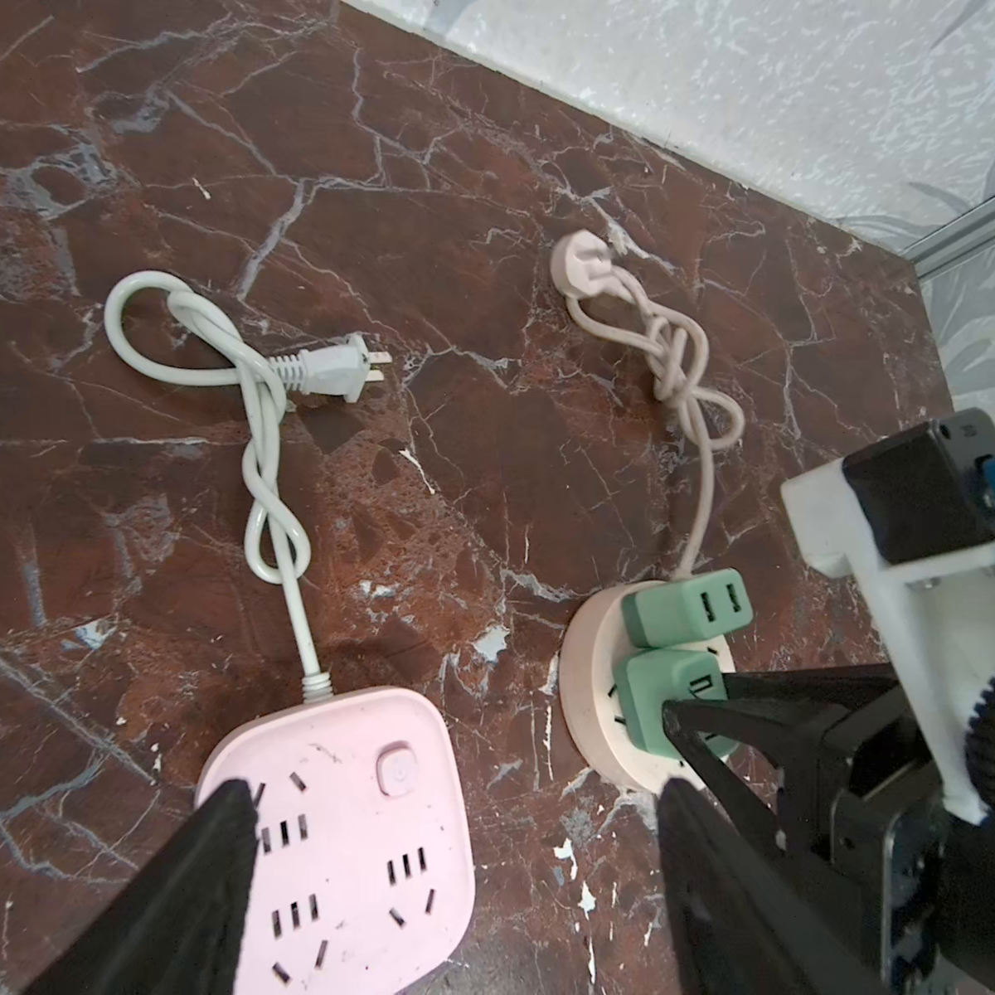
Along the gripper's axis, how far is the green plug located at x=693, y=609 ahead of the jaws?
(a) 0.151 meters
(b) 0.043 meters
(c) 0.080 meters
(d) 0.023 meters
a
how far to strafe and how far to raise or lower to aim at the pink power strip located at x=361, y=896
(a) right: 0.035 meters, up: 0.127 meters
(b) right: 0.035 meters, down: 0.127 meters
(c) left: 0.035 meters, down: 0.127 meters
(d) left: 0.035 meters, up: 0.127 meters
c
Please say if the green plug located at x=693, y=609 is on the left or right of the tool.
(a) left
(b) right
b
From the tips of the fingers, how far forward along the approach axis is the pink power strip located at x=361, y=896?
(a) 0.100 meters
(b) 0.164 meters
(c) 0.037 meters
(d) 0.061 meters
d
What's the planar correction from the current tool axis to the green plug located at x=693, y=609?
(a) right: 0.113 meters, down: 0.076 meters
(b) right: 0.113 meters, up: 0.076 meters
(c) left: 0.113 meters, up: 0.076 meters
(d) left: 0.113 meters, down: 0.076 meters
a
